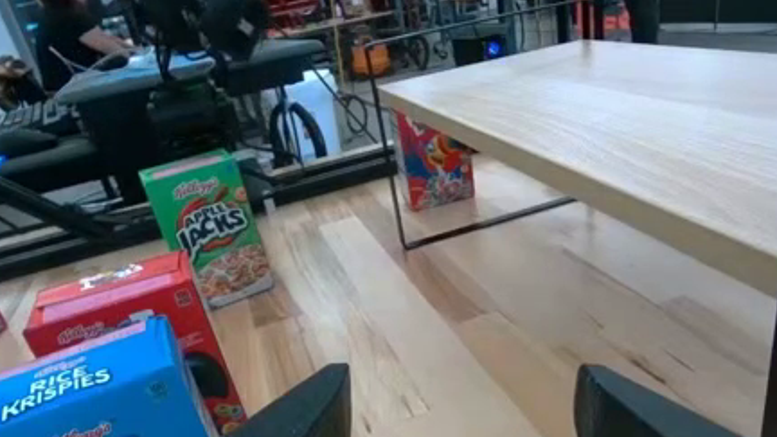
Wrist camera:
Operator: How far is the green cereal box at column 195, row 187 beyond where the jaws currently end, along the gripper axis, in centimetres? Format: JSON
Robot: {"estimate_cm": 36.8}
